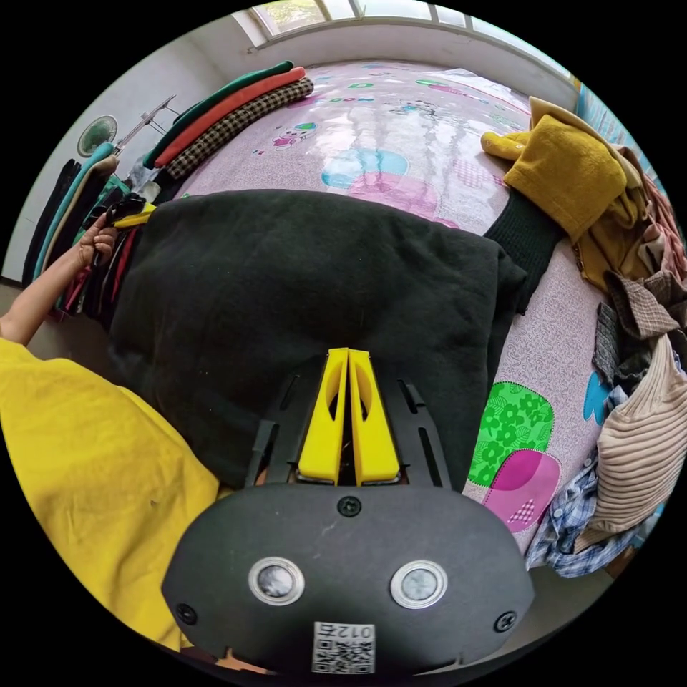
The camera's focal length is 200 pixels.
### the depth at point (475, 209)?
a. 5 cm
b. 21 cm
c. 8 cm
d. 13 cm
b.

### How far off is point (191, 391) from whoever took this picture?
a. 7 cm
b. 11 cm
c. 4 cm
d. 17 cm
d.

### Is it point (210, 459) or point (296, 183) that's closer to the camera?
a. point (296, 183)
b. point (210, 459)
b.

